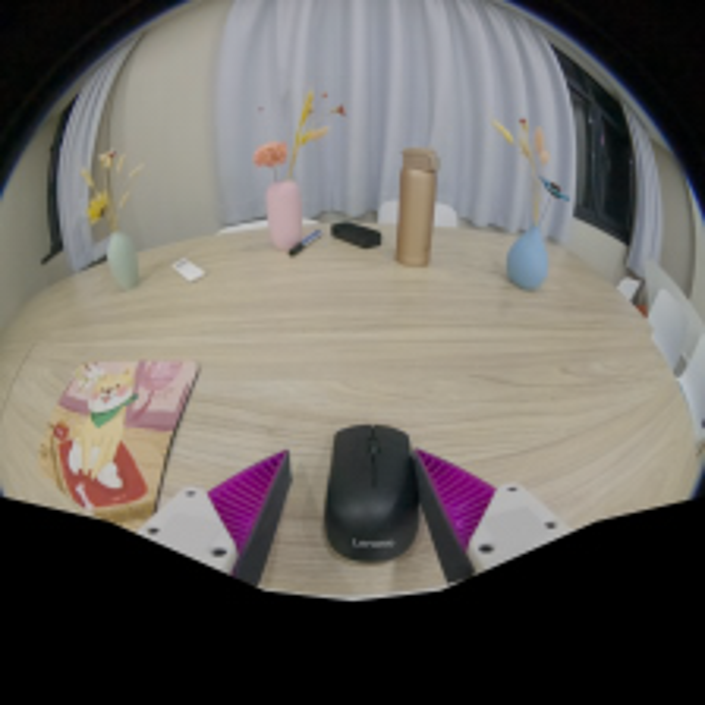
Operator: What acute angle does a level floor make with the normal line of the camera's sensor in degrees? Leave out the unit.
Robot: 41
